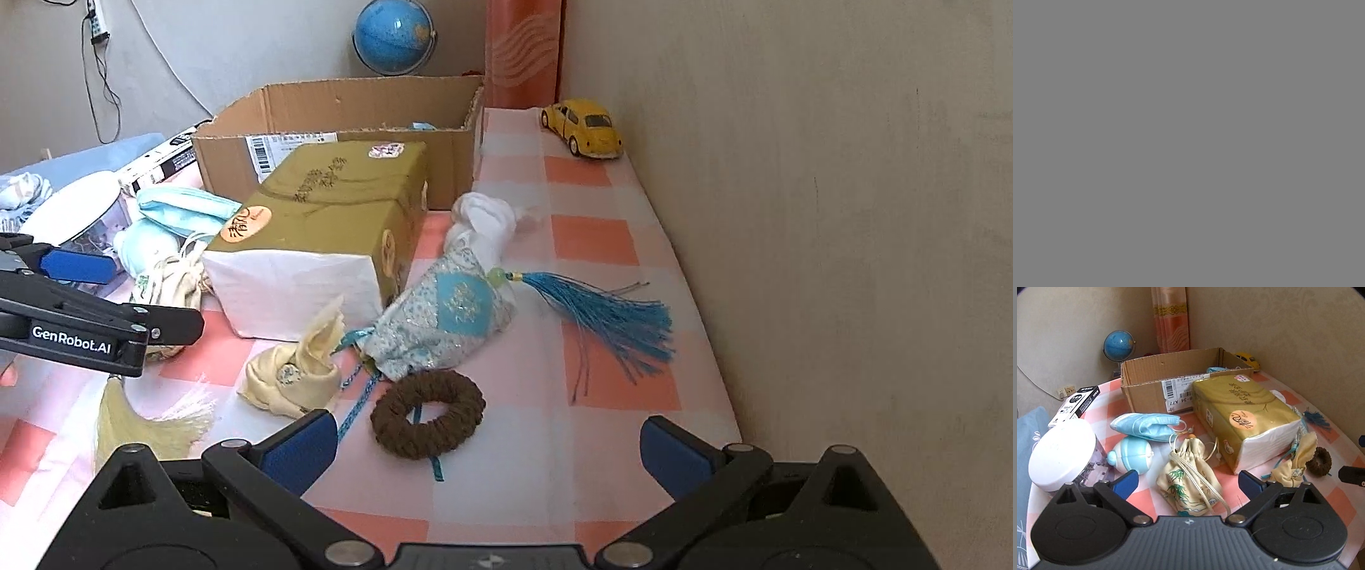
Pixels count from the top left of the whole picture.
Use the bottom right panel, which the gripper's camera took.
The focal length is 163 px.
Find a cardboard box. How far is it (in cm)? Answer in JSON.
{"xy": [1151, 387], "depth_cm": 22.0}
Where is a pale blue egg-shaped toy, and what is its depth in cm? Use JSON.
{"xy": [1132, 455], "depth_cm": 16.2}
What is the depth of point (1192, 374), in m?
0.364
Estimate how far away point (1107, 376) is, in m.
1.087
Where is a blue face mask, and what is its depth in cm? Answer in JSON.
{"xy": [1147, 426], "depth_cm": 16.1}
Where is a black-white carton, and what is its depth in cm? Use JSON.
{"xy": [1076, 404], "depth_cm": 29.5}
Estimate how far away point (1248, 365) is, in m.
0.267
